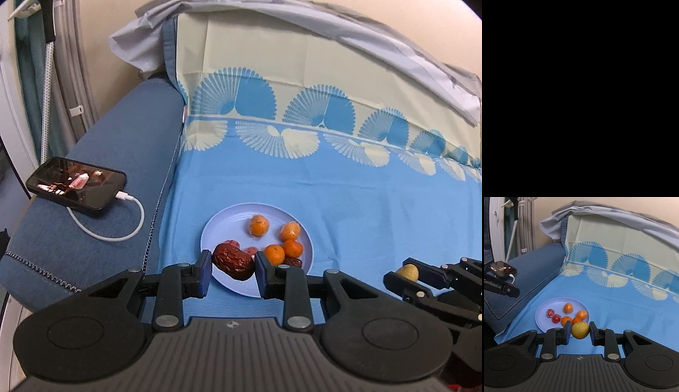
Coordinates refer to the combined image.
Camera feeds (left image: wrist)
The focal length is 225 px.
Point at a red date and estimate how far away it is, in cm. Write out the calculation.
Position in the image: (233, 261)
Edge pixels: (216, 246), (251, 276)
Size in the image = √((251 − 216)² + (276 − 246)²) = 46 px
Physical size ≈ 2.9 cm
Depth = focal length × physical size ÷ size in the image = 225 × 2.9 ÷ 46 = 14.2 cm
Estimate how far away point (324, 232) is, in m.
0.44
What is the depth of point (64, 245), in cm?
19.9
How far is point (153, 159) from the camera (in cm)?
39.8
